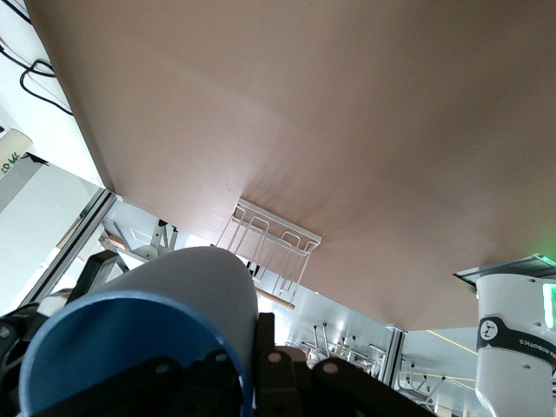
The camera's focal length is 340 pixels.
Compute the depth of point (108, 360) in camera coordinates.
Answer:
approximately 0.158m
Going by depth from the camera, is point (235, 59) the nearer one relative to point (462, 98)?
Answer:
no
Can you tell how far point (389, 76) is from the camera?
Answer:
approximately 0.399m
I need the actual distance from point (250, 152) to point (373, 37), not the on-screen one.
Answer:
approximately 0.330m
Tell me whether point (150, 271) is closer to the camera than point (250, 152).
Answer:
yes
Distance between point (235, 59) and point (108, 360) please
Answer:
approximately 0.416m
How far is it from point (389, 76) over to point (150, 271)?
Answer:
approximately 0.374m
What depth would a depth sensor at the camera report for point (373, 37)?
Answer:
approximately 0.366m
